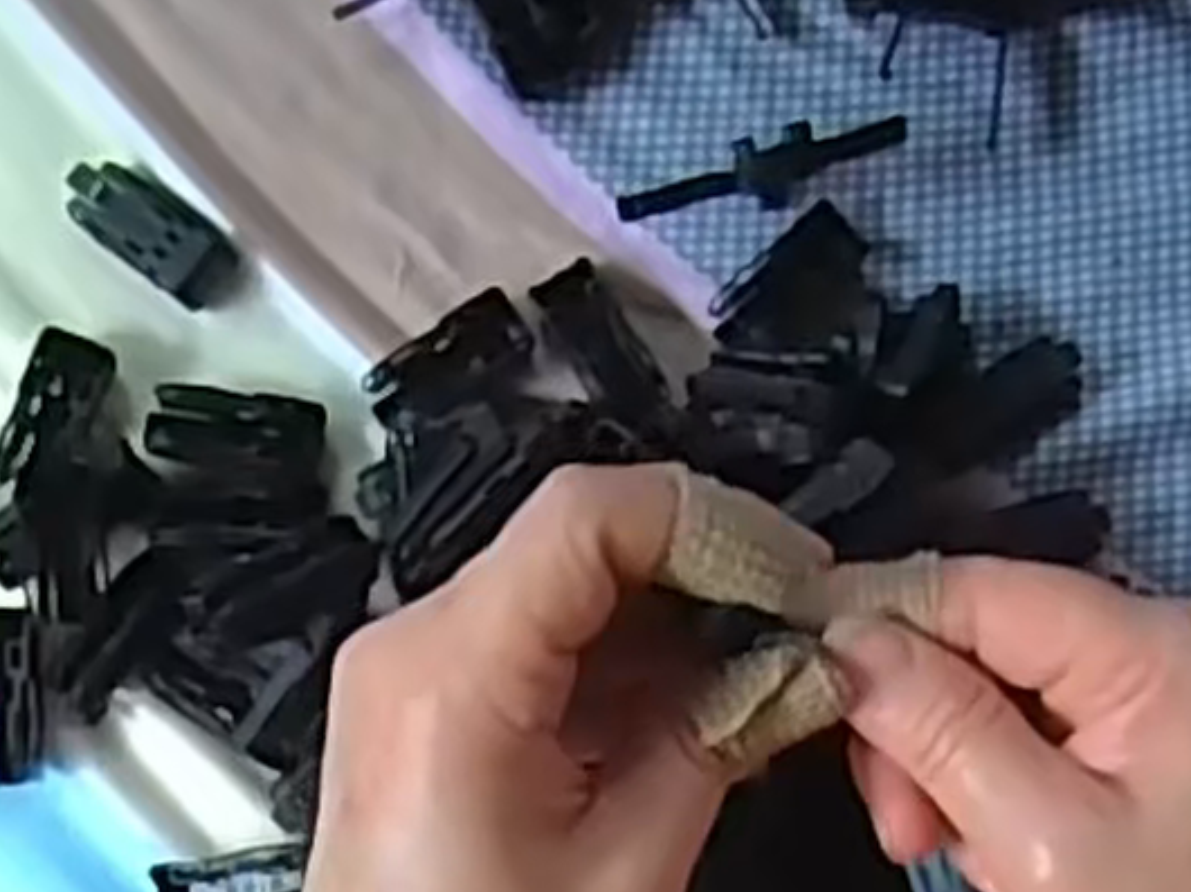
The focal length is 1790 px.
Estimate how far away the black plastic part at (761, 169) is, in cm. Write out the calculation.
Edge pixels: (617, 214), (908, 128)
Actual span ≈ 8.6 cm
Span in pixels = √((908 - 617)² + (214 - 128)²) = 303 px
Depth = focal length × actual span / span in pixels = 1790 × 8.6 / 303 = 50.8 cm
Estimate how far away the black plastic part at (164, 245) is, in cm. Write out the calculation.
Edge pixels: (71, 168), (235, 290)
Actual span ≈ 5.6 cm
Span in pixels = √((235 - 71)² + (290 - 168)²) = 204 px
Depth = focal length × actual span / span in pixels = 1790 × 5.6 / 204 = 49.1 cm
